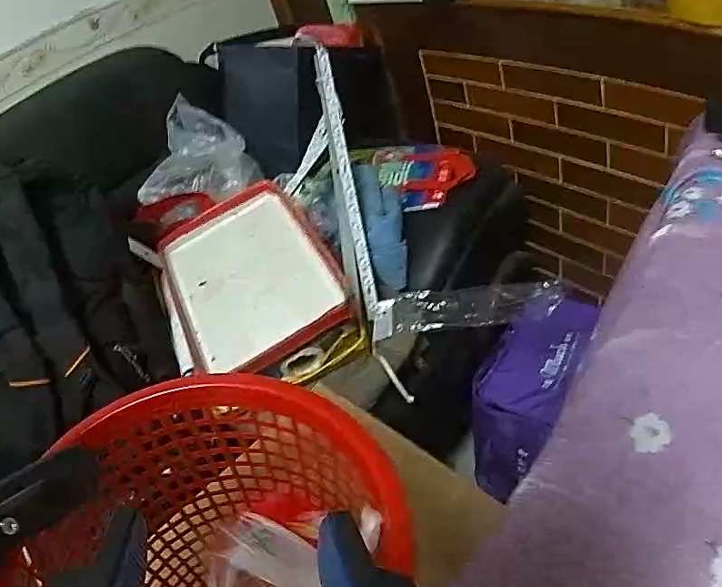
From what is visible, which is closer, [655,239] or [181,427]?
[181,427]

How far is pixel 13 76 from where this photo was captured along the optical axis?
100.3 centimetres

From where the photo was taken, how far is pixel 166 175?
3.094 ft

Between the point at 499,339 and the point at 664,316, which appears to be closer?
the point at 664,316

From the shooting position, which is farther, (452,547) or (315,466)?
(452,547)

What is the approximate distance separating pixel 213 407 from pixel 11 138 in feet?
3.053

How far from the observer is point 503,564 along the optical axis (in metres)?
0.219

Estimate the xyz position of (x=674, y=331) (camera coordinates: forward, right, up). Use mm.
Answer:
(306, 196, -15)

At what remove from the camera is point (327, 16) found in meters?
1.292

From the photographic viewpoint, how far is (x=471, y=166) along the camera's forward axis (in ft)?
3.112

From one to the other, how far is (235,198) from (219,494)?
2.049 ft

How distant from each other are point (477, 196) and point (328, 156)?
0.259 meters

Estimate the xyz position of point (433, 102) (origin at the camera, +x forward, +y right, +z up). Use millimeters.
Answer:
(1099, 161, 391)

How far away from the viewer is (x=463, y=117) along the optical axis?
41.64 inches

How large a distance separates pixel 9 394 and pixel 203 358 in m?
0.291

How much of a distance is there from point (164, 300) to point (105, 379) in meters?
0.164

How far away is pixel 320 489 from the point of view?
29.5 centimetres

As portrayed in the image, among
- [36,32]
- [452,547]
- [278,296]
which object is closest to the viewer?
[452,547]

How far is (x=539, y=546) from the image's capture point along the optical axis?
0.222m

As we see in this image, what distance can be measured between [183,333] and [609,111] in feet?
2.439

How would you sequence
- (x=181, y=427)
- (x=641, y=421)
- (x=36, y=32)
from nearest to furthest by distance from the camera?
1. (x=641, y=421)
2. (x=181, y=427)
3. (x=36, y=32)

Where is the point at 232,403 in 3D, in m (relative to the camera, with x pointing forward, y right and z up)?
(0.282, -0.067, -0.057)

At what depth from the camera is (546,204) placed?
3.335 feet
